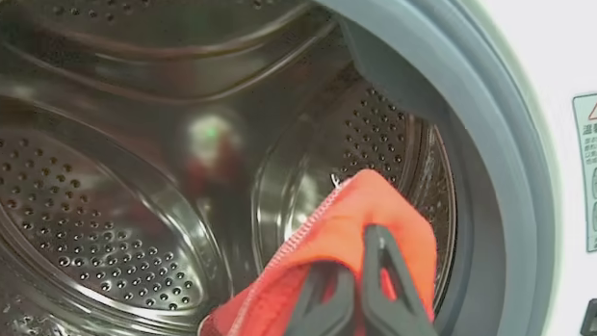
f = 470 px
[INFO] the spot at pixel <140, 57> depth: 41.5 centimeters
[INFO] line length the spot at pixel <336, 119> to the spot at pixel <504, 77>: 29.5 centimeters
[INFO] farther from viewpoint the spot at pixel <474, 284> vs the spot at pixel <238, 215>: the spot at pixel <238, 215>
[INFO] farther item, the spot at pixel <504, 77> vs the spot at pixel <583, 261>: the spot at pixel <583, 261>
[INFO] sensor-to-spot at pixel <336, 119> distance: 45.1 centimeters
